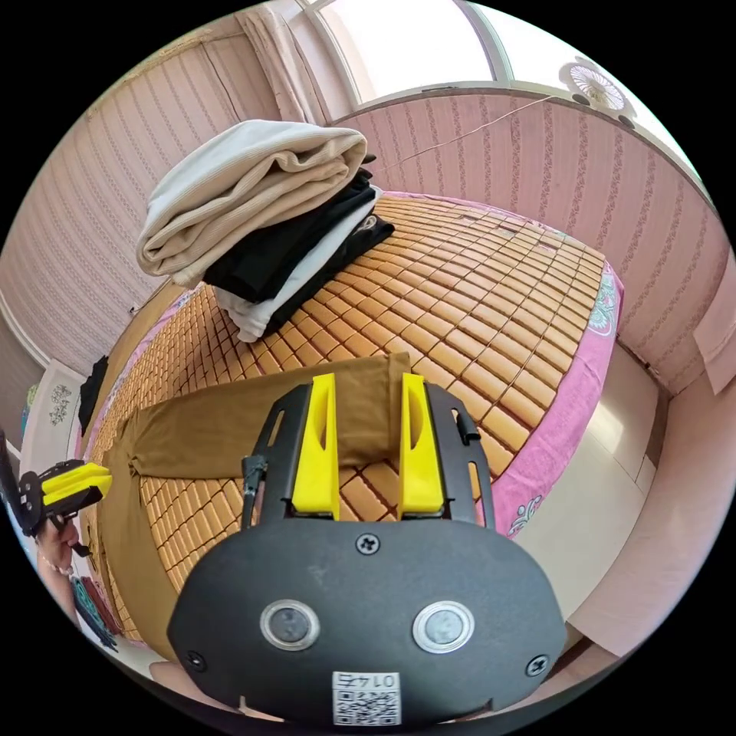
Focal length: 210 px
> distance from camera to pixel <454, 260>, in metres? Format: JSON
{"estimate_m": 0.339}
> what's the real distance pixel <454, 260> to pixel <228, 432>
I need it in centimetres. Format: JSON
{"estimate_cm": 47.2}
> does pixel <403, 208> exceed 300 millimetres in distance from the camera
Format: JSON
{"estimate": true}
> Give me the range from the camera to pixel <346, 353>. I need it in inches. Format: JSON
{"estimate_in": 11.7}
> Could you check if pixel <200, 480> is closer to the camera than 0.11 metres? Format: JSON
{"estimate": false}
